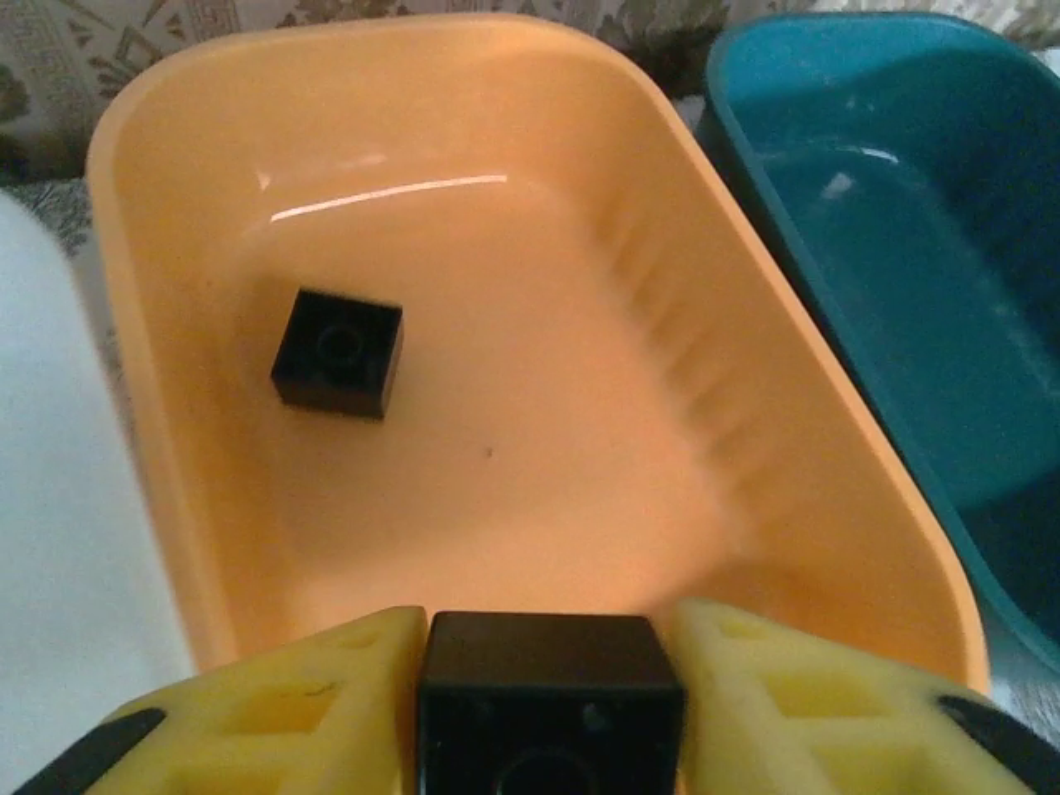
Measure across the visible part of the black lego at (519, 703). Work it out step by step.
Physical span: about 2.9 cm
Edge pixels: (418, 703), (684, 703)
Span in the image = 684 - 418 = 266 px
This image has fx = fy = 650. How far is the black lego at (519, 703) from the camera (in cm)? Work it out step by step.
Distance from the camera = focal length * physical span / span in the image = 650 * 2.9 / 266 = 7.1 cm
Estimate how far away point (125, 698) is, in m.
0.16
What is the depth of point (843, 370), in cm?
17.6
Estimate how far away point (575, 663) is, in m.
0.07
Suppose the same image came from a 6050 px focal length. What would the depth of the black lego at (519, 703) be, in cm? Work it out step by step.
Distance from the camera = focal length * physical span / span in the image = 6050 * 2.9 / 266 = 66.0 cm
